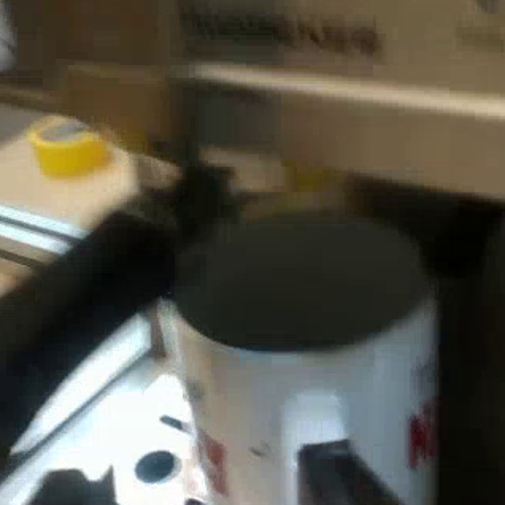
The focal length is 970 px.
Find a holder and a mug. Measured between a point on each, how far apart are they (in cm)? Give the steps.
Holder: pixel (43, 316), depth ≈ 21.8 cm
Mug: pixel (313, 373), depth ≈ 26.2 cm
Gap across the image ≈ 6.8 cm
Depth gap = 26.2 − 21.8 = 4.4 cm
Total distance = √(gap across the image² + depth gap²) = √(6.8² + 4.4²) = 8.1 cm
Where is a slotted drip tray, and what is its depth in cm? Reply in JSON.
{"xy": [167, 466], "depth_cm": 37.8}
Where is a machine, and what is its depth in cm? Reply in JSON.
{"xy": [377, 24], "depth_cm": 16.0}
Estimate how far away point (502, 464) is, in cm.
35.3
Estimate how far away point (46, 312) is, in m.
0.219
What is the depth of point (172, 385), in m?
0.419
